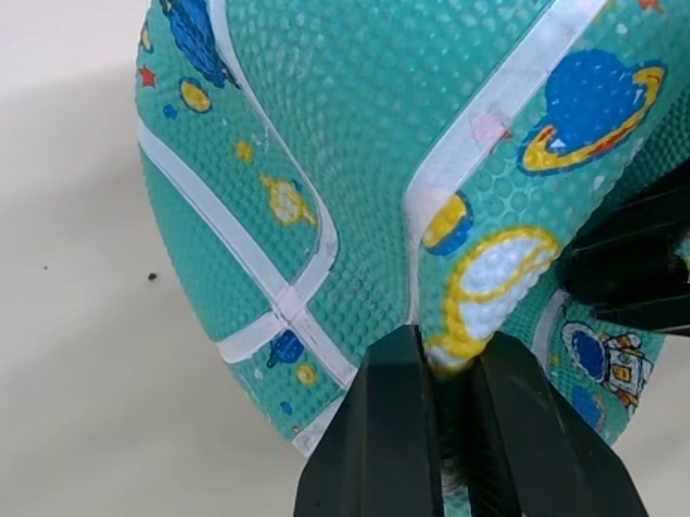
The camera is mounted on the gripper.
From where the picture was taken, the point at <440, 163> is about 75 mm away.
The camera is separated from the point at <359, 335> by 114 mm.
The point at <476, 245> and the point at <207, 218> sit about 83 mm from each other.
